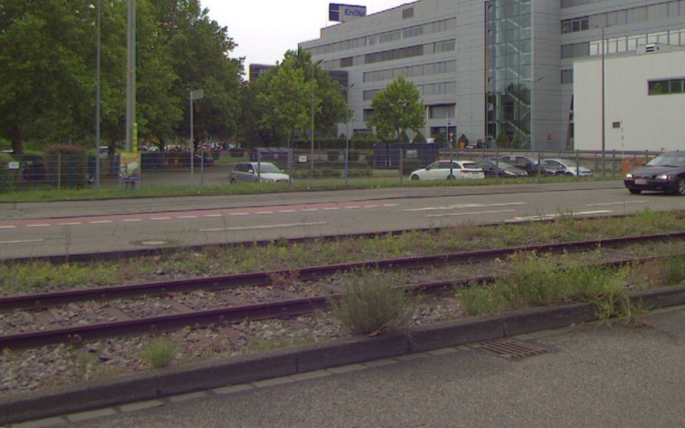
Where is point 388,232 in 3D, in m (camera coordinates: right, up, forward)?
(0.76, -0.28, 12.72)

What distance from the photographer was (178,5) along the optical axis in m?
64.1

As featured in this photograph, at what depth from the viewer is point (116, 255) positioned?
9.97 meters

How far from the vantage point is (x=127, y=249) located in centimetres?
1002

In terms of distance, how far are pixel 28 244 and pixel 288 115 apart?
195 feet

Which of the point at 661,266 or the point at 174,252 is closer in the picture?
the point at 661,266

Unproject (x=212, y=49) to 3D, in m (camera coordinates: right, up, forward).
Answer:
(-12.29, 14.81, 66.85)

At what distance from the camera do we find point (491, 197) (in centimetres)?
2162

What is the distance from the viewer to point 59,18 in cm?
3391

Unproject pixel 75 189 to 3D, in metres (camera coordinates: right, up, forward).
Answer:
(-8.10, 0.69, 21.64)

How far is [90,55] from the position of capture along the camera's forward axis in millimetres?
43348

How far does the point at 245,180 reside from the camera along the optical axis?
24634 millimetres

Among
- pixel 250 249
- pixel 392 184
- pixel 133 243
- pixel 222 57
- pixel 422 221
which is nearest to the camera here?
pixel 250 249

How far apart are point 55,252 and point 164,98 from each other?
46.2 meters

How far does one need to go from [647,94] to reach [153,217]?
67.1 m

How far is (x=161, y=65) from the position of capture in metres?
53.6

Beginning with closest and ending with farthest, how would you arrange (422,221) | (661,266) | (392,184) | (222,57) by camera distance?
(661,266) → (422,221) → (392,184) → (222,57)

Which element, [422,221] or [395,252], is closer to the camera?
[395,252]

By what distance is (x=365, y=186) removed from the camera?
2491 centimetres

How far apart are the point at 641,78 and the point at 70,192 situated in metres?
65.1

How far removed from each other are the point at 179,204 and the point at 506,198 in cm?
927

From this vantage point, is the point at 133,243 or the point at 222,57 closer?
the point at 133,243

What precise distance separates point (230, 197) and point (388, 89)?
58742 millimetres
